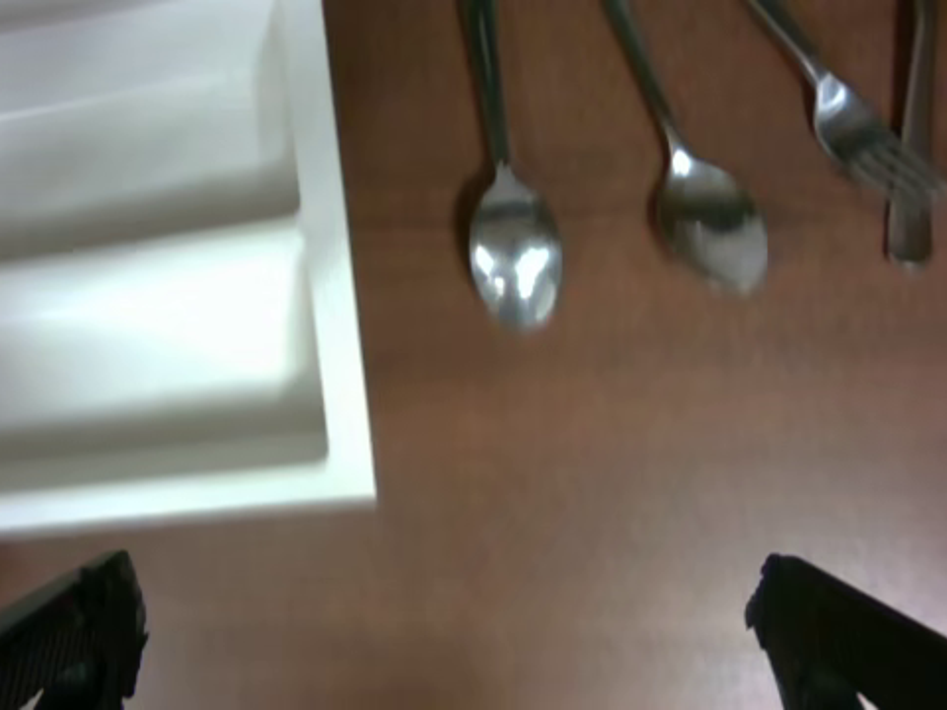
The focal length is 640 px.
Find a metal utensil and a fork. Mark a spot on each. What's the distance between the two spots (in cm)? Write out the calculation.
Metal utensil: at (910, 239), depth ≈ 28.1 cm
Fork: at (857, 139), depth ≈ 28.2 cm
Offset in the image plane ≈ 5.0 cm
Depth offset = 28.2 - 28.1 = 0.1 cm
Straight-line distance = √(offset in the image plane² + depth offset²) = √(5.0² + 0.1²) = 5.0 cm
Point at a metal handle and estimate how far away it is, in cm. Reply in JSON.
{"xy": [498, 129], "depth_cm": 29.8}
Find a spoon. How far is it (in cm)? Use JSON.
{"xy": [709, 215], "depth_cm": 27.0}
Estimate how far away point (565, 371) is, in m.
0.298
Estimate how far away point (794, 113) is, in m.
0.286
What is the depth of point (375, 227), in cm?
30.7
